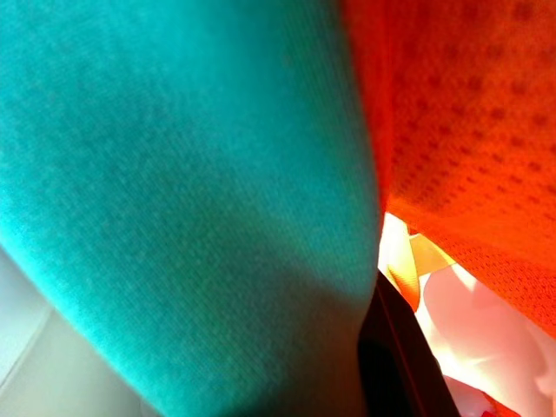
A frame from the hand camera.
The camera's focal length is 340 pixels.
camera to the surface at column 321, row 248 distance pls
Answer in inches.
Approx. 2.3 in.

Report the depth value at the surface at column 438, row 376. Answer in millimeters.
Approx. 63 mm.

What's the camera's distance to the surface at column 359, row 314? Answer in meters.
Approx. 0.064 m.

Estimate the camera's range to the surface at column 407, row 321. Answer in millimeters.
Approx. 65 mm.

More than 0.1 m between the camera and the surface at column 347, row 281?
No.

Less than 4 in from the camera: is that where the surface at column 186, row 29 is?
Yes.

